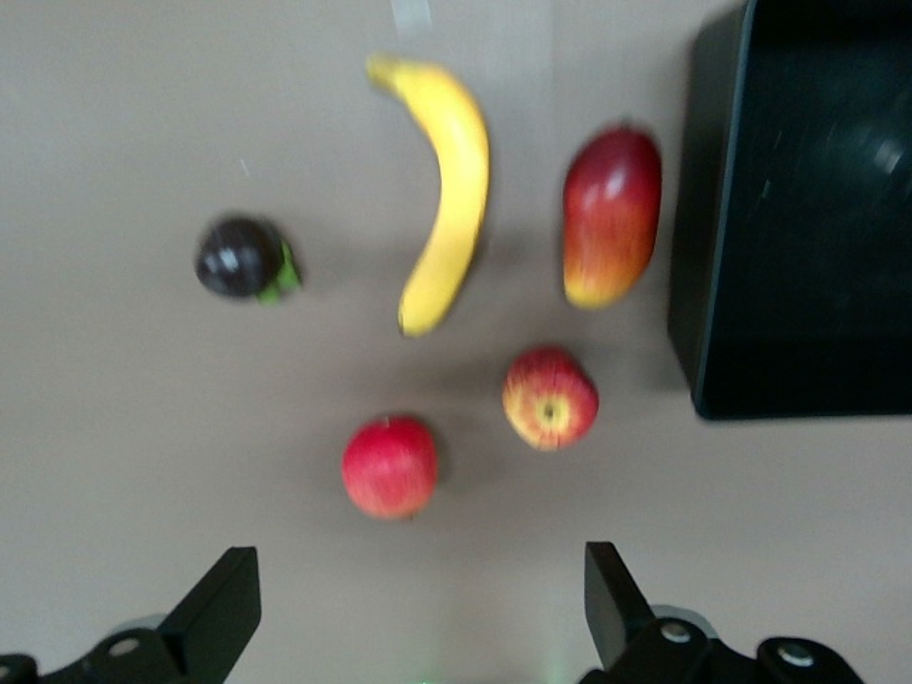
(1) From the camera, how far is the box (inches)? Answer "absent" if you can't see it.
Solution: 11.8
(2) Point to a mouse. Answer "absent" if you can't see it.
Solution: absent
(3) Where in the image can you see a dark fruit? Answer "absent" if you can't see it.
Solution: [240, 258]
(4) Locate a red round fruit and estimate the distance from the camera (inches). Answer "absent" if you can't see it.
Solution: [391, 466], 16.5 in
